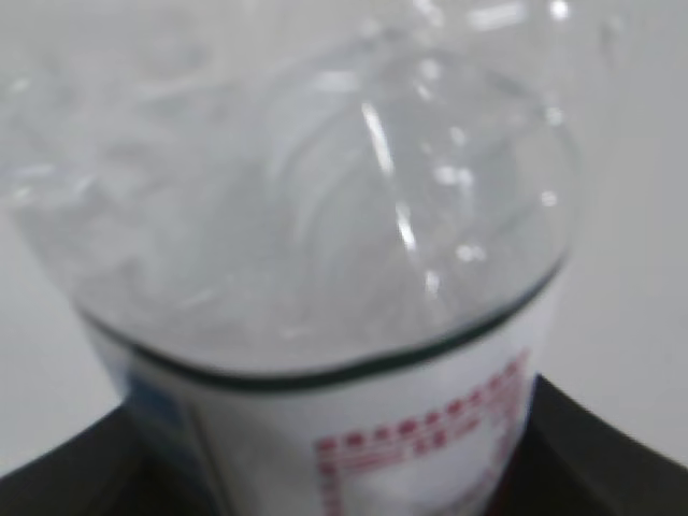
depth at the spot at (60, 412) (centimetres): 28.6
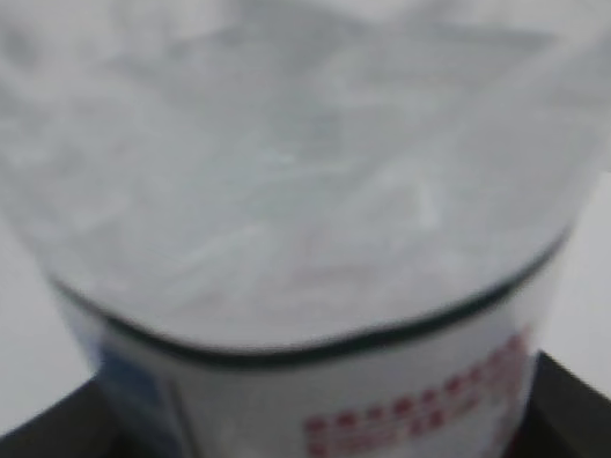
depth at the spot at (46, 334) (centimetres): 28.9
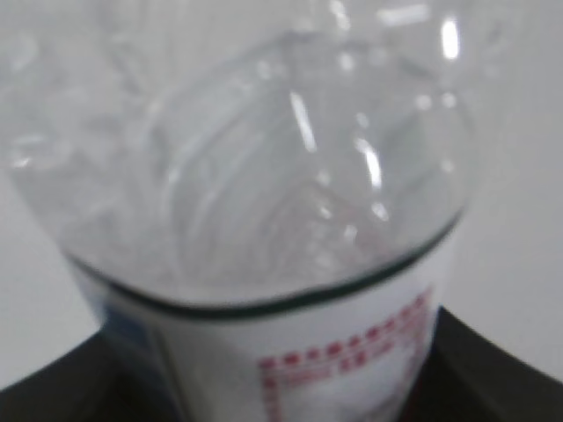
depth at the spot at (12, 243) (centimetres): 32.3
